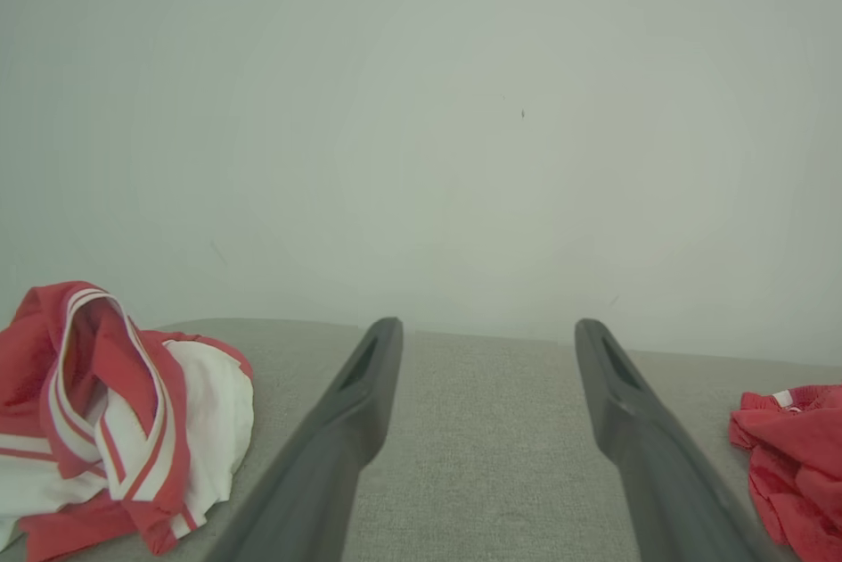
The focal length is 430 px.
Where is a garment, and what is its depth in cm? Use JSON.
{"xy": [85, 422], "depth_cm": 21.3}
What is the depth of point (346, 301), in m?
0.646
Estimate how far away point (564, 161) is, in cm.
58.4
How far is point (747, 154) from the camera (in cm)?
59.1
